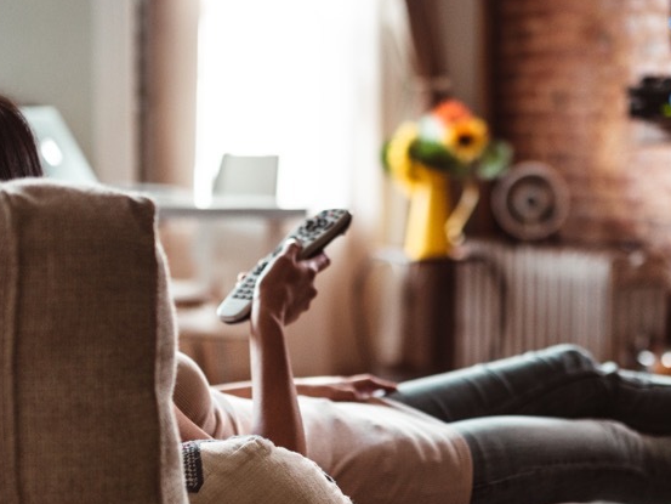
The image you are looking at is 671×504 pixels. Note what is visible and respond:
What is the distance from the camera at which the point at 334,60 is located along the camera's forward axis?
5104mm

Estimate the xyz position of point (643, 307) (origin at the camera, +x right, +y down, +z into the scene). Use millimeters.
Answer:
(1046, 187, 4371)

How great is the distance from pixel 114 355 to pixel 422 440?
32.5 inches

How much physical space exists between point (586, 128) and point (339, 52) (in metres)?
1.00

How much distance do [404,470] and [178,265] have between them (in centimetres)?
331

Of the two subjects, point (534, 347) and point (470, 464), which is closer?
point (470, 464)

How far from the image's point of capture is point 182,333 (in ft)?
13.5

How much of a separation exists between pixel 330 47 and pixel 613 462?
335cm

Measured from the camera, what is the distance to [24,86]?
186 inches

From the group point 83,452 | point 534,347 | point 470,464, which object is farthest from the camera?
point 534,347

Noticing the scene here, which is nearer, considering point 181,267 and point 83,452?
point 83,452

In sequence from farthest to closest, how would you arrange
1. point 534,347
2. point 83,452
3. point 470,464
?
point 534,347, point 470,464, point 83,452

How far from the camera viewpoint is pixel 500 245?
4.80m

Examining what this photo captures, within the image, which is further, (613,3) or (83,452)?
(613,3)

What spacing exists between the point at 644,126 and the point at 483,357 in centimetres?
118

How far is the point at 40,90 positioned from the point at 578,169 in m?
1.97

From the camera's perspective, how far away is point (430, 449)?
179 centimetres

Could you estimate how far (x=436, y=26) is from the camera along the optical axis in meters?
5.14

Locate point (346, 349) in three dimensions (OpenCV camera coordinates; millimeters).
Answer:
(44, 386, 5205)

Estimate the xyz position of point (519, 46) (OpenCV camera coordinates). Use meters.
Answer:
(0.73, -0.81, 5.20)

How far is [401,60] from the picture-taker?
5226mm

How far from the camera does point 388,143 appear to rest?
16.2 ft

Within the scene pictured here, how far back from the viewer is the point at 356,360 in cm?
523
